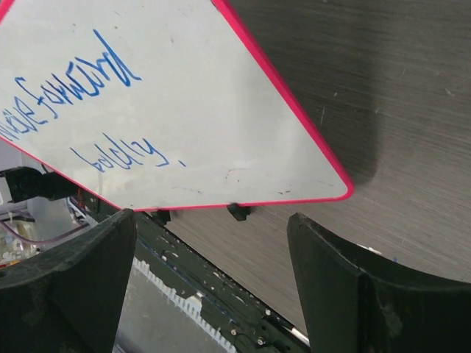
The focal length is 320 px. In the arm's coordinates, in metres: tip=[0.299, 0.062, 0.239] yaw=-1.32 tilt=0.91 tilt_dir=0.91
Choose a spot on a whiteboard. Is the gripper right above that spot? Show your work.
Whiteboard: pixel (131, 88)
Going straight down, the gripper lands at: (331, 171)
Error right in the picture ≈ -0.132 m
Error up in the picture ≈ 0.070 m
Picture right, in the arm's axes = (cos(yaw), sin(yaw)) = (cos(-1.32), sin(-1.32)) = (0.248, -0.969)
Picture up, in the arm's axes = (-sin(yaw), cos(yaw)) = (0.969, 0.248)
Move = error right × picture right + error up × picture up = -0.132 × (0.248, -0.969) + 0.070 × (0.969, 0.248) = (0.035, 0.145) m
New position = tip + move = (0.299, 0.062) + (0.035, 0.145) = (0.334, 0.207) m
Length of the move = √(0.035² + 0.145²) = 0.149 m
Lined up (within 0.02 m)? 0.149 ≥ 0.02, so no
